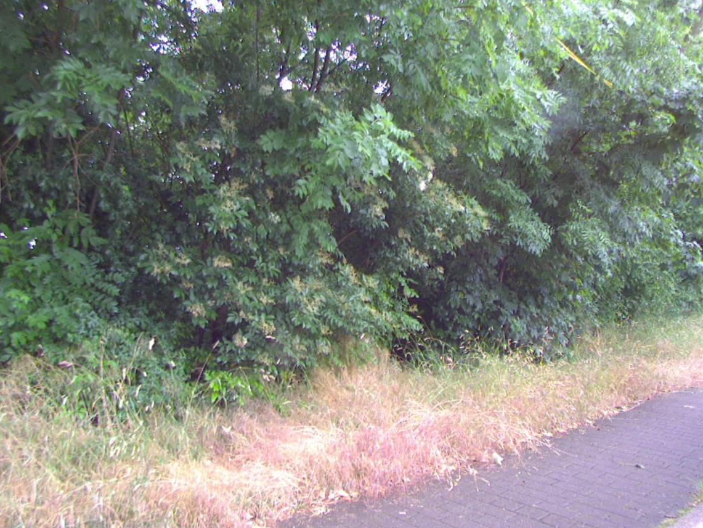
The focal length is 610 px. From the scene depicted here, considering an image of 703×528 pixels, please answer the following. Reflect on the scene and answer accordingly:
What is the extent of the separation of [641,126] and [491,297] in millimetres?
2681

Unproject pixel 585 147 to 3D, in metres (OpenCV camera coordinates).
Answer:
(3.34, -1.61, 9.18)

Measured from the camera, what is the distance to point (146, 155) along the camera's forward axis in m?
4.68

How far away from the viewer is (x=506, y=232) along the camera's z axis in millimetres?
7052

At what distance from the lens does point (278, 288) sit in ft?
15.7

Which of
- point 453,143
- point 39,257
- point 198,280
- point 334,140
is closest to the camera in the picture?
point 334,140

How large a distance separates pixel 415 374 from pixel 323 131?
371cm

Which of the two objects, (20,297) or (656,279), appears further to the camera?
(656,279)

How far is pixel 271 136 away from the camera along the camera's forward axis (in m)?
4.47

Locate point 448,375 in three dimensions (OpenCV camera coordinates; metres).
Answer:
(1.04, 1.17, 6.71)

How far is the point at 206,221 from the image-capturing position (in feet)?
14.1

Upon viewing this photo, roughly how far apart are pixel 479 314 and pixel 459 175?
207 cm

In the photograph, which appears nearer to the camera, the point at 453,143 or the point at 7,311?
the point at 7,311

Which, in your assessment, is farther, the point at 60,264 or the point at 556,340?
the point at 556,340

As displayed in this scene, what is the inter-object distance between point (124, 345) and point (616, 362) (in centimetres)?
640

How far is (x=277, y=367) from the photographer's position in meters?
5.57

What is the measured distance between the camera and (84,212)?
457 centimetres

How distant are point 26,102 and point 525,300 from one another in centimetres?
765

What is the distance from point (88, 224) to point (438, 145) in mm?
3115

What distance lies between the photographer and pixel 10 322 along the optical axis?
393 centimetres

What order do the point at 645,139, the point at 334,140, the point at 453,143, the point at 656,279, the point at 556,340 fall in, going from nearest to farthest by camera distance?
1. the point at 334,140
2. the point at 453,143
3. the point at 645,139
4. the point at 556,340
5. the point at 656,279

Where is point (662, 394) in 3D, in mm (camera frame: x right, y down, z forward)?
(3775, 1537, 7773)

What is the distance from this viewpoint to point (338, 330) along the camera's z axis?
606 cm
